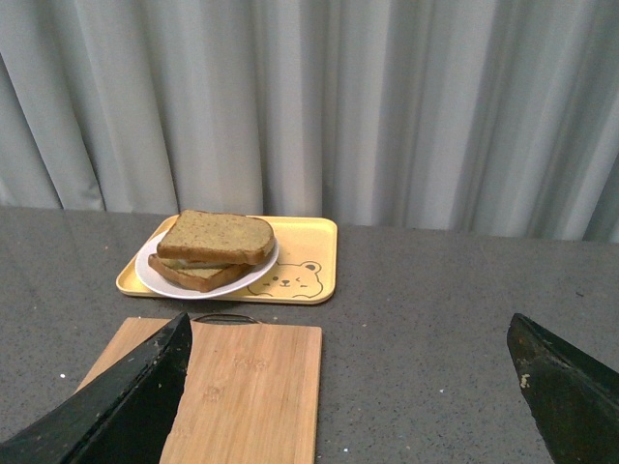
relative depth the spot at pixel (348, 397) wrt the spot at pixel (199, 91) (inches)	-8.1
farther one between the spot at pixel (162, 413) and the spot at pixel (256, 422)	spot at pixel (256, 422)
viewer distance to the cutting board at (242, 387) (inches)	14.8
